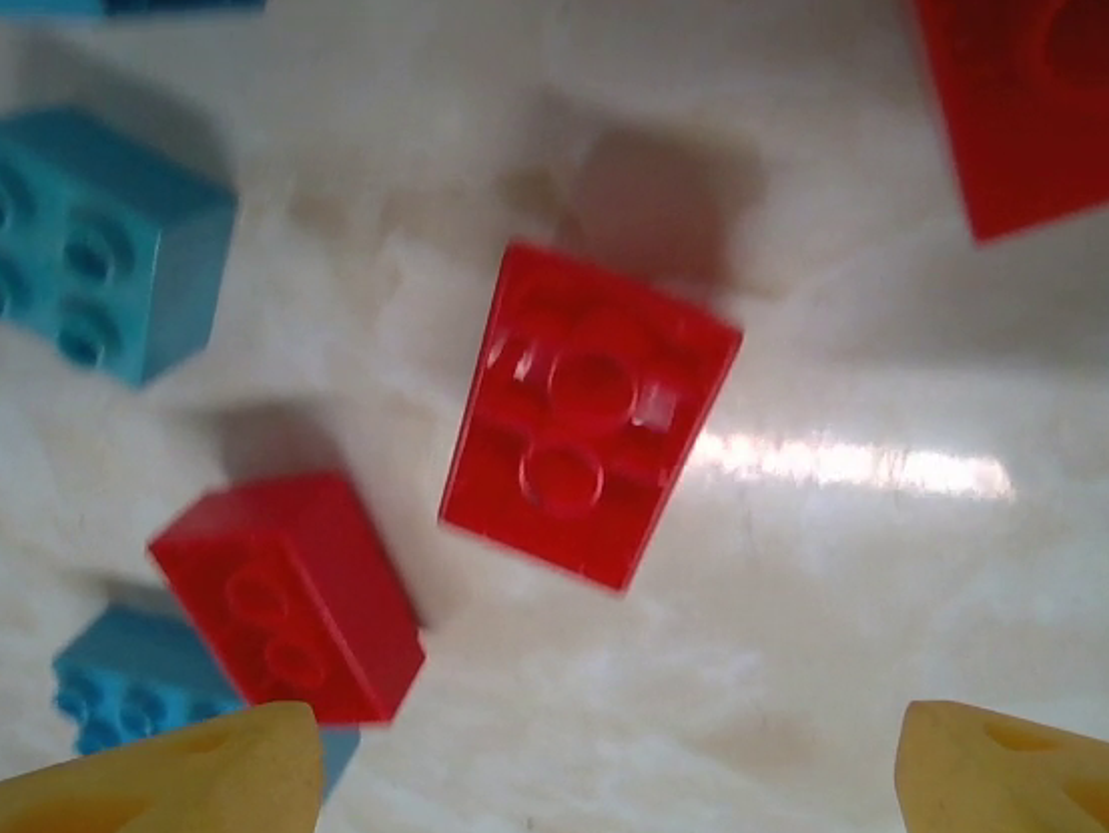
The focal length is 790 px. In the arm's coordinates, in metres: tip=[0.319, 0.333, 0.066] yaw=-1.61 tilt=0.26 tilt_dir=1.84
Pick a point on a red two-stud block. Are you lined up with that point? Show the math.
Red two-stud block: pixel (590, 414)
Where the gripper would land: (681, 490)
Offset right in the picture: about -0.010 m
Offset up in the picture: about 0.026 m
Picture right, in the arm's axes = (cos(yaw), sin(yaw)) = (cos(-1.61), sin(-1.61)) = (-0.039, -0.999)
Picture up, in the arm's axes = (-sin(yaw), cos(yaw)) = (0.999, -0.039)
Move = offset right * picture right + offset up * picture up = -0.010 * (-0.039, -0.999) + 0.026 * (0.999, -0.039) = (0.026, 0.009) m
New position = tip + move = (0.319, 0.333) + (0.026, 0.009) = (0.345, 0.342) m
Distance to move = sqrt(0.026^2 + 0.009^2) = 0.028 m
Lined up (within 0.02 m)? 0.028 >= 0.02, so no
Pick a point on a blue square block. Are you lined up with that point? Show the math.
Blue square block: pixel (87, 243)
Where the gripper would land: (681, 490)
Offset right in the picture: about -0.088 m
Offset up in the picture: about 0.045 m
Picture right, in the arm's axes = (cos(yaw), sin(yaw)) = (cos(-1.61), sin(-1.61)) = (-0.039, -0.999)
Picture up, in the arm's axes = (-sin(yaw), cos(yaw)) = (0.999, -0.039)
Move = offset right * picture right + offset up * picture up = -0.088 * (-0.039, -0.999) + 0.045 * (0.999, -0.039) = (0.048, 0.086) m
New position = tip + move = (0.319, 0.333) + (0.048, 0.086) = (0.367, 0.419) m
Distance to move = sqrt(0.048^2 + 0.086^2) = 0.098 m
Lined up (within 0.02 m)? 0.098 >= 0.02, so no
